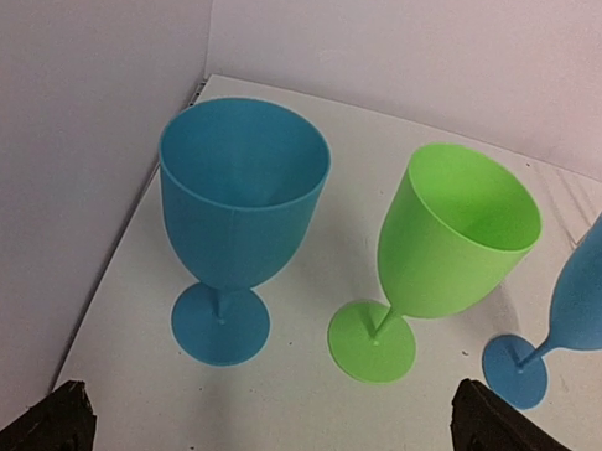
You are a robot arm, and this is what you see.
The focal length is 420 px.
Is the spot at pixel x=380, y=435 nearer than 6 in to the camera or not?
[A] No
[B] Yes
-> A
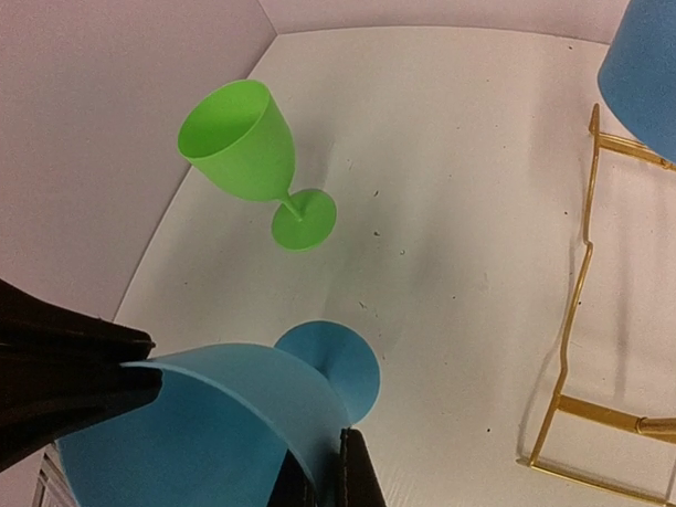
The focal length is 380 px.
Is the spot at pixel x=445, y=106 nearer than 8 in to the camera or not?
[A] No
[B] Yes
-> A
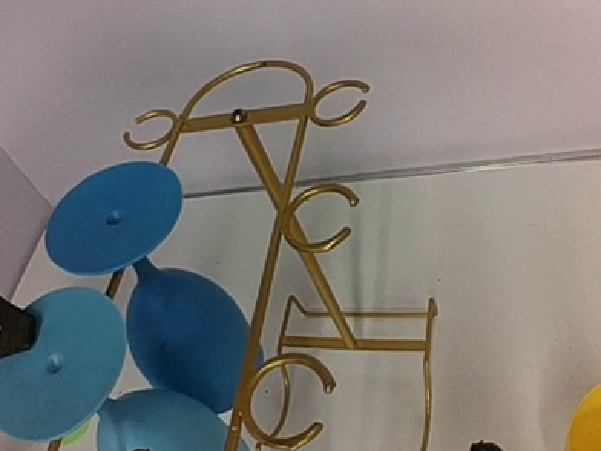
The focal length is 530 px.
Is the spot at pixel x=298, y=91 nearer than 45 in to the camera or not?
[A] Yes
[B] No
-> A
